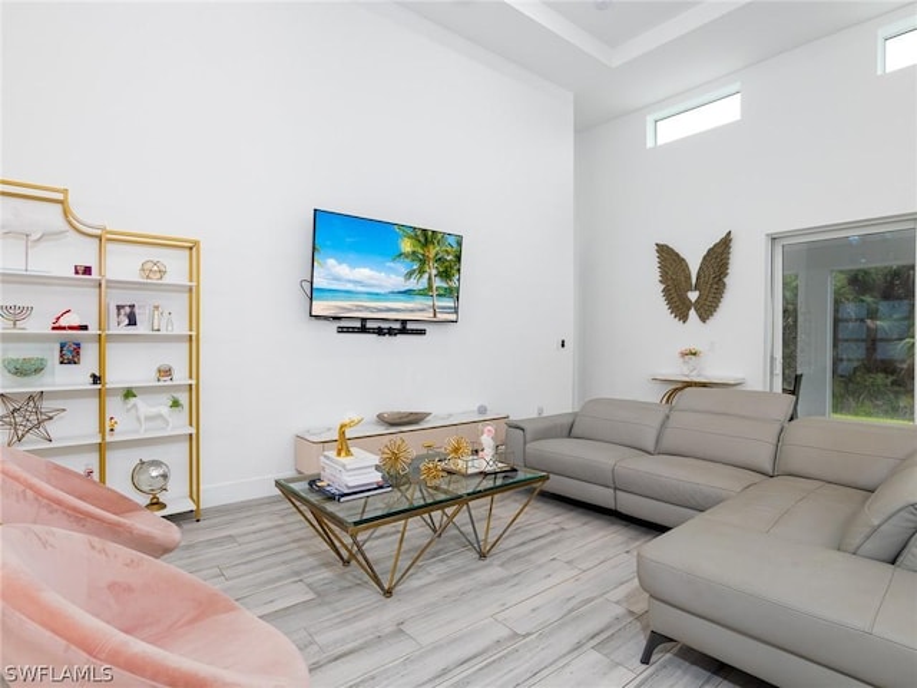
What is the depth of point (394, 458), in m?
2.711
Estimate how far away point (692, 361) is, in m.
5.652
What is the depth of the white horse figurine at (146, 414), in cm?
320.9
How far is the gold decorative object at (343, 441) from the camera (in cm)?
259.8
